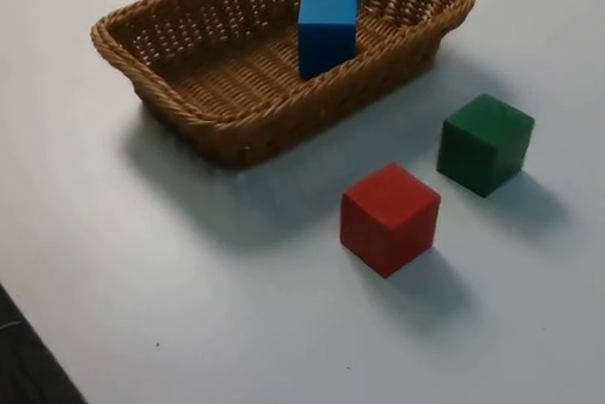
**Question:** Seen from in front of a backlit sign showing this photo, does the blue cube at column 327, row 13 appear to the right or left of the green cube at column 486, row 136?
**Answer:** left

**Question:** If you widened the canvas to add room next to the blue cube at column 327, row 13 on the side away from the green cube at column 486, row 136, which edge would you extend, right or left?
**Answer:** left

